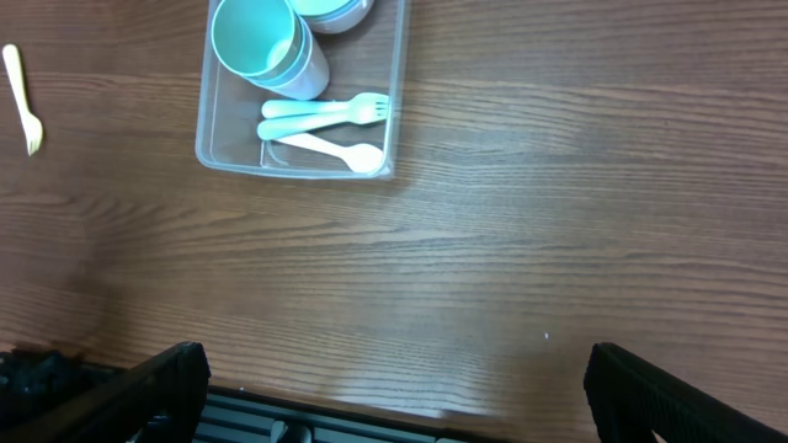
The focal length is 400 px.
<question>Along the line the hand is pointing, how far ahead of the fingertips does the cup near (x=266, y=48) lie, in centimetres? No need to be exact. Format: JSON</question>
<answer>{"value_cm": 35}</answer>
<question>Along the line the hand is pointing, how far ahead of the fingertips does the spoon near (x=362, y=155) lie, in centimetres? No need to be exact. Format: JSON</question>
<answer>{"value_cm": 35}</answer>
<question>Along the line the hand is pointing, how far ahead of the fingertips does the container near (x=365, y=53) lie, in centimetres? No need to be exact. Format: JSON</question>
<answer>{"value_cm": 41}</answer>
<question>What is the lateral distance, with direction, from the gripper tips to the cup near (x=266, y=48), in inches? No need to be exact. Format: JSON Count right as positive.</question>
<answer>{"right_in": -5}</answer>
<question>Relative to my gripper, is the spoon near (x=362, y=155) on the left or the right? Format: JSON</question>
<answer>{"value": "left"}</answer>
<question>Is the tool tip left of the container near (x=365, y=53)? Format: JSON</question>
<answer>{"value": false}</answer>
